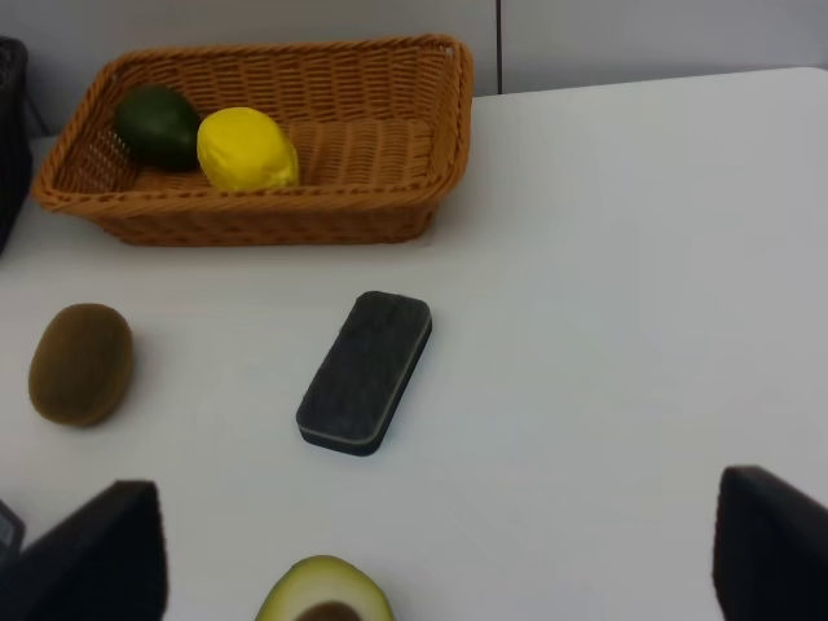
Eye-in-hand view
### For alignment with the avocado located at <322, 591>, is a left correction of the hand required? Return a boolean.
true

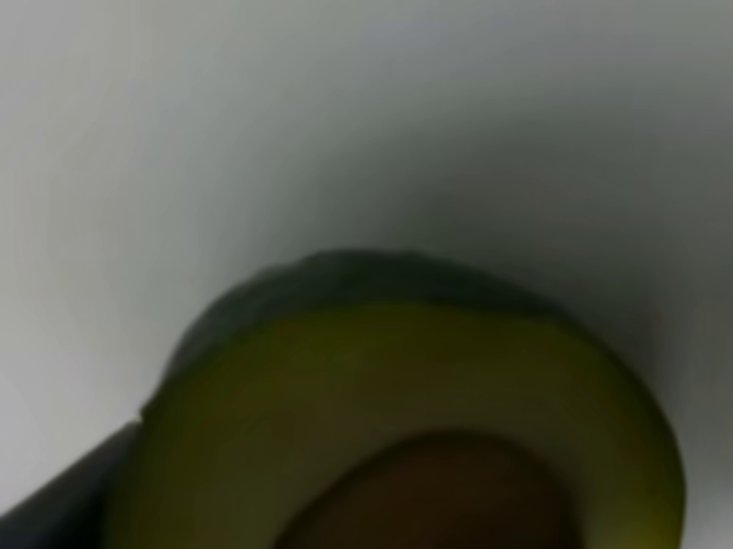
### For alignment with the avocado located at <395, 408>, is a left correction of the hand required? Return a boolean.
true

